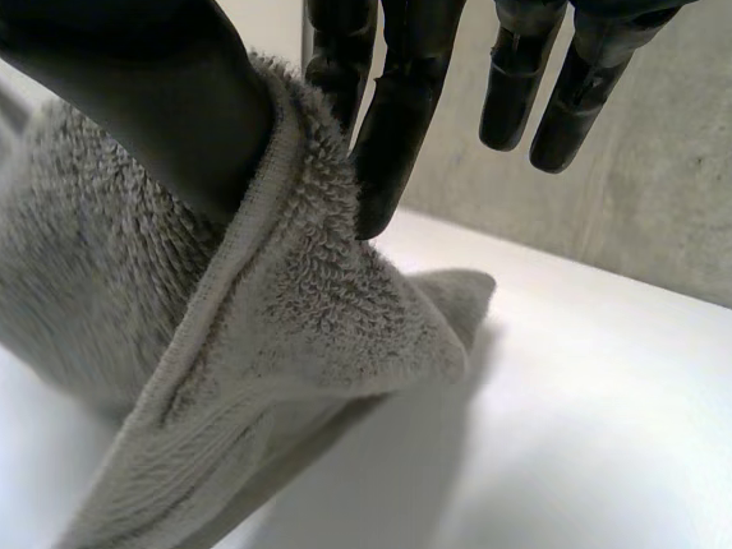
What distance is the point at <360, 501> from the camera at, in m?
About 0.302 m.
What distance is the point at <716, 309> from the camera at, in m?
About 0.567 m.
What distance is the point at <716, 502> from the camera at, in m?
About 0.316 m.
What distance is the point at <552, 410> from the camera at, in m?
About 0.384 m.
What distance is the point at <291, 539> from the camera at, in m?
About 0.279 m.
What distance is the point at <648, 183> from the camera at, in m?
About 0.602 m.
